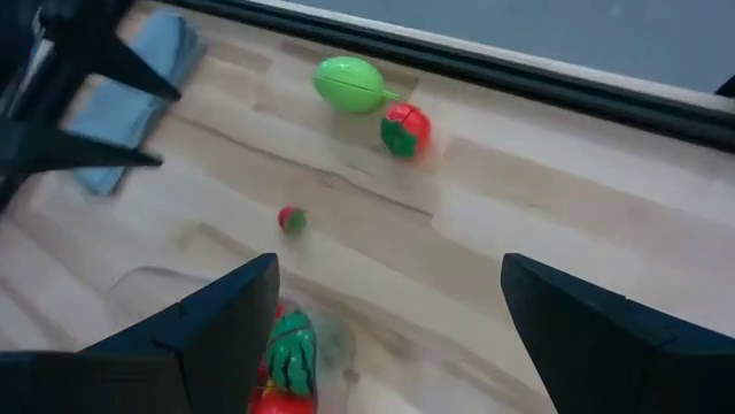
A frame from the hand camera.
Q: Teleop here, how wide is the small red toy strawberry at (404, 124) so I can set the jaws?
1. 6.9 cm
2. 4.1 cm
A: 2. 4.1 cm
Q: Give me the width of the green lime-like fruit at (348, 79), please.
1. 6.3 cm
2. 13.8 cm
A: 1. 6.3 cm
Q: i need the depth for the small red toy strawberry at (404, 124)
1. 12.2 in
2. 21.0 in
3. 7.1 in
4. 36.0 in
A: 1. 12.2 in
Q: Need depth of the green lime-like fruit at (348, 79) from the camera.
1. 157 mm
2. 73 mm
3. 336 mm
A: 3. 336 mm
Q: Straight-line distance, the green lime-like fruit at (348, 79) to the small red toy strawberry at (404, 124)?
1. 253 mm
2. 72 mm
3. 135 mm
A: 2. 72 mm
